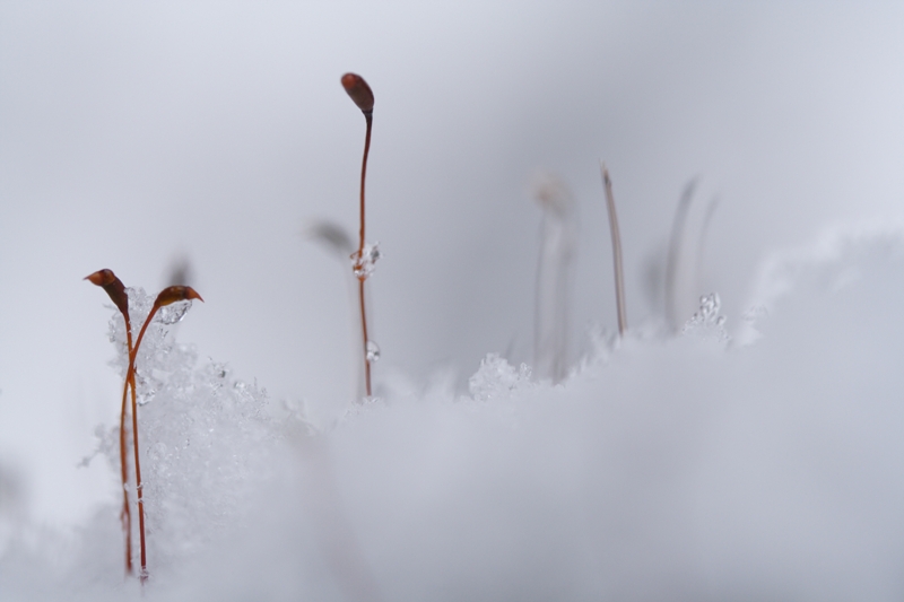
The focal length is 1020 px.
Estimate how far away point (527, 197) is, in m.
0.065
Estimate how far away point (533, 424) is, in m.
0.040
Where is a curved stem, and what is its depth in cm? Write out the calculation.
Pixel: (361, 252)
Endpoints: (365, 112), (365, 392)
Span in pixels = 392 - 112 = 280 px
Actual span ≈ 1.3 cm
Depth = focal length · actual span / span in pixels = 1020 · 1.3 / 280 = 4.7 cm
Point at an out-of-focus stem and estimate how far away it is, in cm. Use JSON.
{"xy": [616, 252], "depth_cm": 6.1}
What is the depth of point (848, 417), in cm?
3.9
